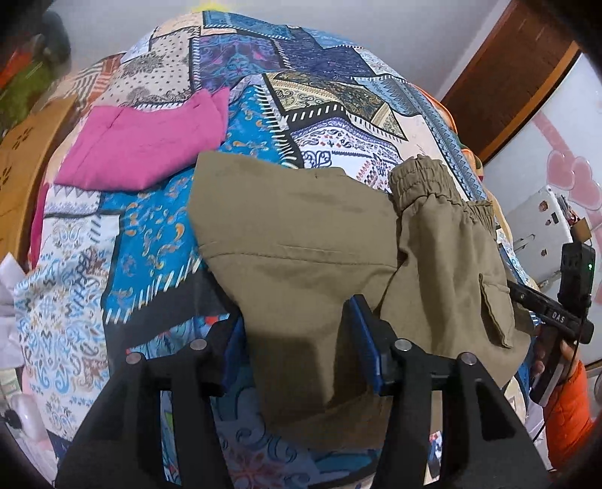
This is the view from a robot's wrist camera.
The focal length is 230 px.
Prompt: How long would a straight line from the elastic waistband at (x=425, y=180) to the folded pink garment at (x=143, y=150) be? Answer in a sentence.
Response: As the crow flies, the elastic waistband at (x=425, y=180) to the folded pink garment at (x=143, y=150) is 31.7cm.

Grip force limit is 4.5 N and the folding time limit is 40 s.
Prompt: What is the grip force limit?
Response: The grip force limit is 4.5 N.

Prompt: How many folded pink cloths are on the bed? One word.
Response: One

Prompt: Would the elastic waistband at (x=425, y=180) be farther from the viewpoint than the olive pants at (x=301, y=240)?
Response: Yes.

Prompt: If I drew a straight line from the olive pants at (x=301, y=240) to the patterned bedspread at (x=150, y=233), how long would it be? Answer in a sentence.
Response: The actual distance between the olive pants at (x=301, y=240) and the patterned bedspread at (x=150, y=233) is close to 15.9cm.

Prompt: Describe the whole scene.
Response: An olive garment with an elastic waistband lies on a bed with a colorful patchwork-patterned cover, and a folded pink cloth sits to its left. Two dark gripper fingers reach in from the bottom. At the right, a hand with an orange sleeve holds another black device.

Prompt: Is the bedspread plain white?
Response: No, the bedspread has a colorful patchwork pattern.

